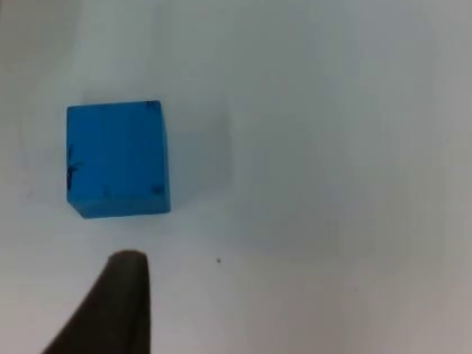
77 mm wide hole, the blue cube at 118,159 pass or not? Yep.
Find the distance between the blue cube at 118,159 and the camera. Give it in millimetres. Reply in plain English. The camera's distance to the blue cube at 118,159 comes out to 342 mm.
